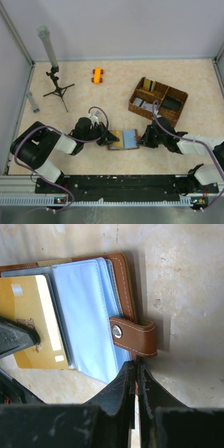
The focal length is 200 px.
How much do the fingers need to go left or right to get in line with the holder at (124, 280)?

0.6 cm left

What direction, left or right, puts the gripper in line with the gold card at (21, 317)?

Left

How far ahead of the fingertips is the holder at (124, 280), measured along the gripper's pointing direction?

Roughly 2.3 cm

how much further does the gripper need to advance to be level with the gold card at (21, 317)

Roughly 4.5 cm

